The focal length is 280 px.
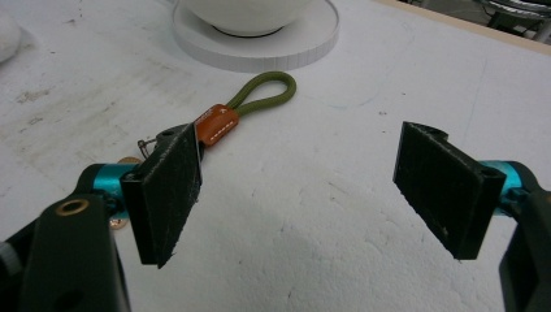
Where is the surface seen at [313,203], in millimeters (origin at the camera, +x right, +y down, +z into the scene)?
(23, 28, 165)

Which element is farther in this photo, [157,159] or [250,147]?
[250,147]

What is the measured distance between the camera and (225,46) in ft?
0.792

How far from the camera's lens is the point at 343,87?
0.767 feet

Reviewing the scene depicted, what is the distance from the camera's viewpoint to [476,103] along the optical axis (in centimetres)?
22.9

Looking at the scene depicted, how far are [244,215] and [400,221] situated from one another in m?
0.088

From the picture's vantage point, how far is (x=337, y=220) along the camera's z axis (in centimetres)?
15.9

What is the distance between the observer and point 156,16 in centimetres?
29.6

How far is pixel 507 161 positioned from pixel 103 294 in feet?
0.364

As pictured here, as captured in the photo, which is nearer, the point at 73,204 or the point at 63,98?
the point at 73,204

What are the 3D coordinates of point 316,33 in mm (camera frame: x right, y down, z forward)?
(38, -114, 262)

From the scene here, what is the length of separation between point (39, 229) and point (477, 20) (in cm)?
229.0

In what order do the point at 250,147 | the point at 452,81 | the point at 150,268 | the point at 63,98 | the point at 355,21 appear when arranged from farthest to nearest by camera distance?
the point at 355,21, the point at 452,81, the point at 63,98, the point at 250,147, the point at 150,268

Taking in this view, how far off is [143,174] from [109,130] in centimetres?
14.8

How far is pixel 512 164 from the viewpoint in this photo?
0.086 meters

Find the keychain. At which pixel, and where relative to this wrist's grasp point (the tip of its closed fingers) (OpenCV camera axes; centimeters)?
[260, 94], offset (-2.0, -5.5, 11.1)

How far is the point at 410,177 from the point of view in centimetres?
10.3

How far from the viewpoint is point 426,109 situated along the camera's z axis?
221 mm
